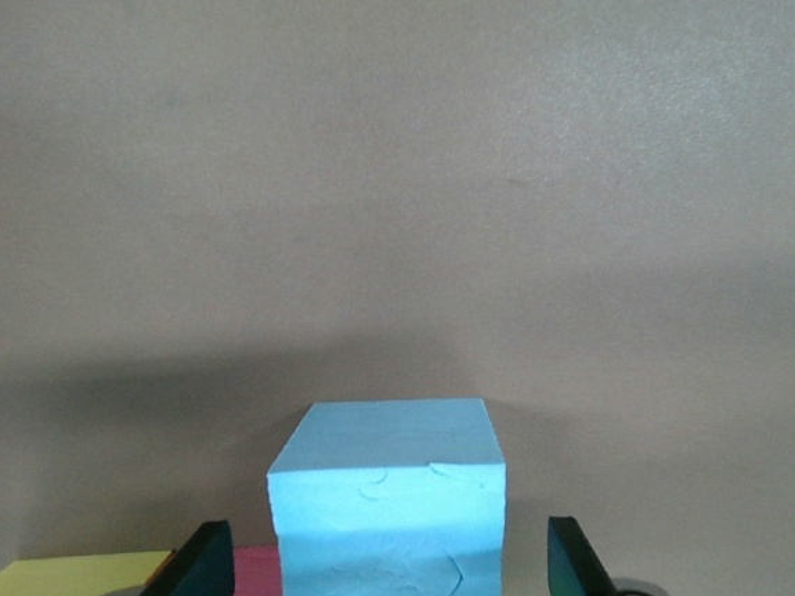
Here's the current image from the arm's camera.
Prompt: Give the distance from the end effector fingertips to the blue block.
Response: The gap is 1.6 inches.

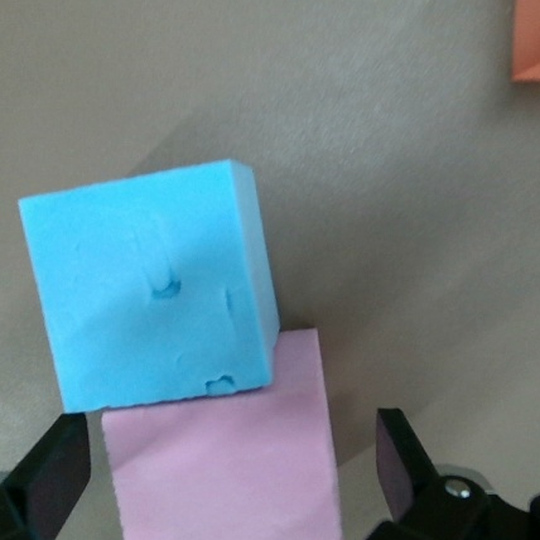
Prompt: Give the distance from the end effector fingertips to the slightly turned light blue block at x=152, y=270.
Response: The gap is 2.5 inches.

